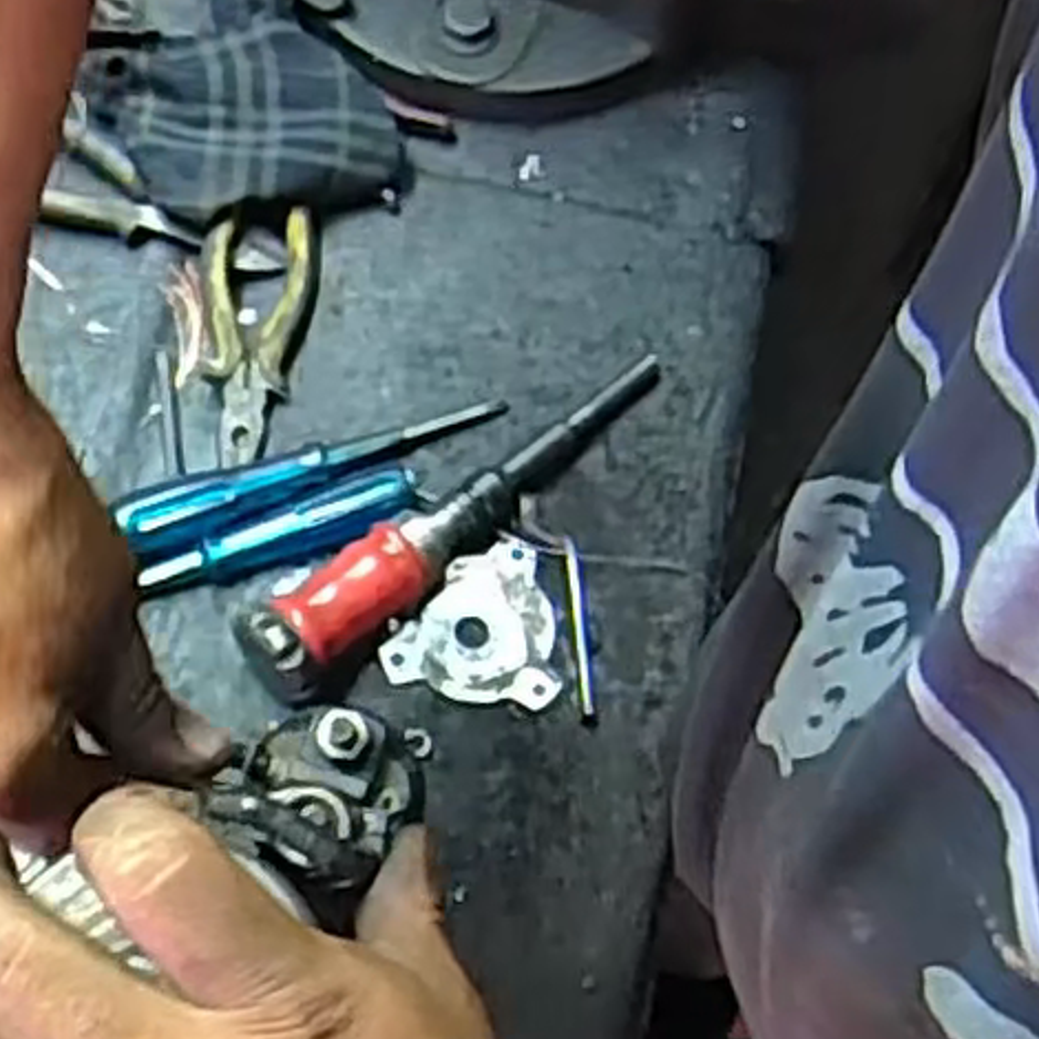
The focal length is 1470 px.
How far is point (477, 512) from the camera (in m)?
0.670
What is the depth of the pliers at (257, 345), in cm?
72.1
